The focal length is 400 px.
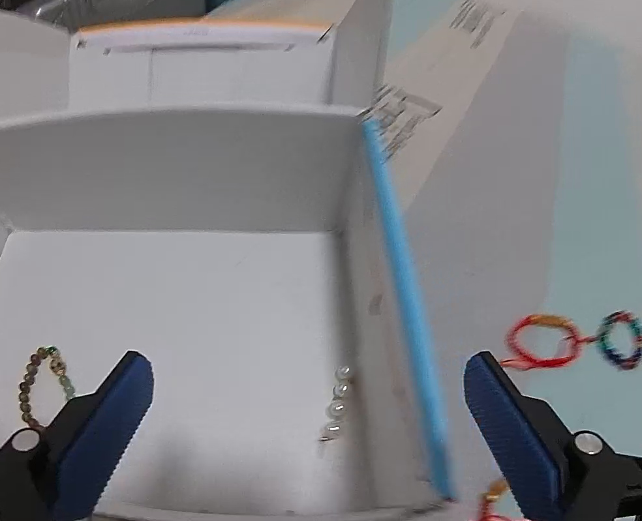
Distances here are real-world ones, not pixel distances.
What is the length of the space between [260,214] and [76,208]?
6.41 inches

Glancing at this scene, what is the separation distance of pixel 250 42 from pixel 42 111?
26.2 cm

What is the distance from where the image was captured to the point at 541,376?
272 millimetres

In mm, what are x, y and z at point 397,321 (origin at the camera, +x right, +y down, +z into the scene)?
(35, 28, 181)

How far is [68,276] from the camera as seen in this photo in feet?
0.957

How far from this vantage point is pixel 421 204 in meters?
0.383

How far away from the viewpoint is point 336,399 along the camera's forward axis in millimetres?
259

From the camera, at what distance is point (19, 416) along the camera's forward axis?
216 millimetres

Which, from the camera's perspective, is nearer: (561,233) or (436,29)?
(561,233)

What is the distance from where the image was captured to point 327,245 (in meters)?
0.336

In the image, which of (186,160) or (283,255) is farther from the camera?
(283,255)

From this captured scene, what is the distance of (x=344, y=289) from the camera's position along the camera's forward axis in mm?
311

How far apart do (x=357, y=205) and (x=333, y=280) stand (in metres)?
0.065

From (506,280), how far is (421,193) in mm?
124

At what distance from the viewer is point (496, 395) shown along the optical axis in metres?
0.091

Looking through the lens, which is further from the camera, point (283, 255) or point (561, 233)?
point (561, 233)

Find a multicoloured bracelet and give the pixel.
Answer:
(621, 341)

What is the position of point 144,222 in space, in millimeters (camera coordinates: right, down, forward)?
(-150, -32, 318)
